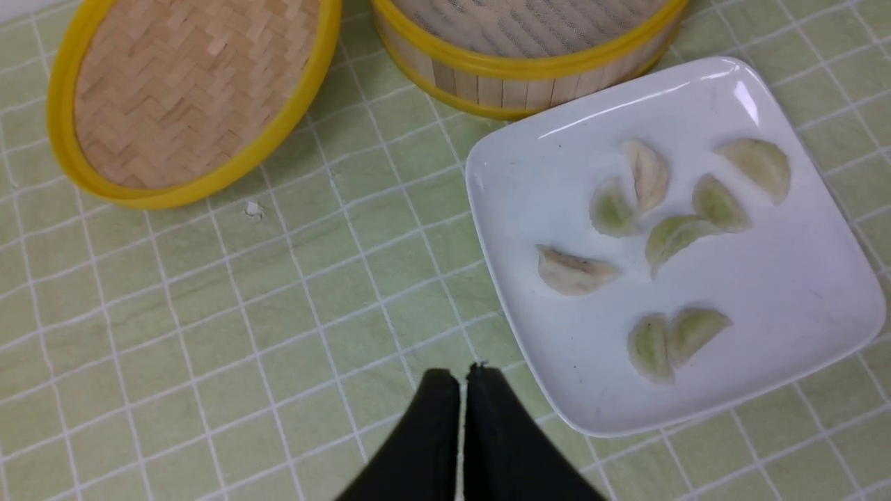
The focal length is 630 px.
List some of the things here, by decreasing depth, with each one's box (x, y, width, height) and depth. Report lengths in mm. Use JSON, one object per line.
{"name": "bamboo steamer basket", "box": [47, 0, 294, 209], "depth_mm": 502}
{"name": "dumpling", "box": [693, 174, 59, 59], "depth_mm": 449}
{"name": "dumpling", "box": [590, 177, 48, 60], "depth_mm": 444}
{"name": "dumpling", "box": [621, 139, 49, 75], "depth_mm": 440}
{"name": "dumpling", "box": [713, 138, 78, 68], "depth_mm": 438}
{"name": "white square plate", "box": [466, 58, 419, 378], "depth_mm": 429}
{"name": "dumpling", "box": [645, 215, 75, 63], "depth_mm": 426}
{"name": "bamboo steamer basket", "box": [371, 0, 317, 120], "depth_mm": 425}
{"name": "dumpling", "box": [667, 308, 65, 58], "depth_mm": 424}
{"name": "dumpling", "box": [627, 313, 48, 71], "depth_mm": 422}
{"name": "dumpling", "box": [537, 246, 83, 50], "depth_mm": 422}

